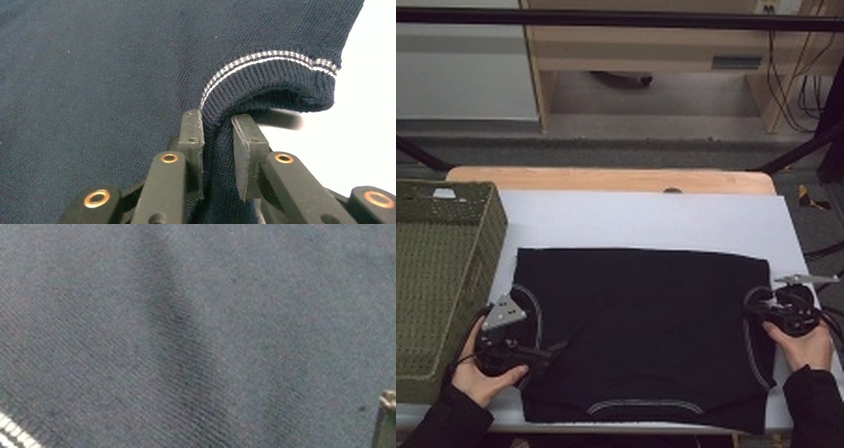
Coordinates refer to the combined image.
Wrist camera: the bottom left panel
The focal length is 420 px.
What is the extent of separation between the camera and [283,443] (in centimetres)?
15.2

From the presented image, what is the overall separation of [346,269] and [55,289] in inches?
5.76

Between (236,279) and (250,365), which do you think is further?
(236,279)

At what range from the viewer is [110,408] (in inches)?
5.66

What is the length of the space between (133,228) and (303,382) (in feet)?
0.355

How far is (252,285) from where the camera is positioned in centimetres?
20.7

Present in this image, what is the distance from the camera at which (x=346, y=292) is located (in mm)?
221

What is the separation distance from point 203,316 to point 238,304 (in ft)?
0.070

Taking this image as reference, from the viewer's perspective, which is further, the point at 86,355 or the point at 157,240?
the point at 157,240

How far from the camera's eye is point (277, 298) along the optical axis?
20.5 centimetres

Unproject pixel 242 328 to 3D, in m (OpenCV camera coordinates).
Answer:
(0.018, -0.003, 0.185)

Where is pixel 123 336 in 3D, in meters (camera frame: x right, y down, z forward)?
(-0.030, 0.000, 0.167)

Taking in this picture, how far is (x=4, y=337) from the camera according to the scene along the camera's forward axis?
15.0 cm

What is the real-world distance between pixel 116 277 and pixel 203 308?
0.134 ft

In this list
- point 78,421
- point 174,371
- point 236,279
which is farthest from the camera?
point 236,279

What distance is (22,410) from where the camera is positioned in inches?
5.05

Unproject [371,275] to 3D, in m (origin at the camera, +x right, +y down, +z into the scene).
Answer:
(0.086, -0.029, 0.236)

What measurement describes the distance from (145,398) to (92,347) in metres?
0.029

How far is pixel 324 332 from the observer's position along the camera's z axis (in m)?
0.198

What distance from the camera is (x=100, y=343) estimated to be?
0.161m

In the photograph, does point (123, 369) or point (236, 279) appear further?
point (236, 279)

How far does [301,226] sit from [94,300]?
132 millimetres

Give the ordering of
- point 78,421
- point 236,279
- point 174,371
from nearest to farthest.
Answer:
point 78,421 → point 174,371 → point 236,279
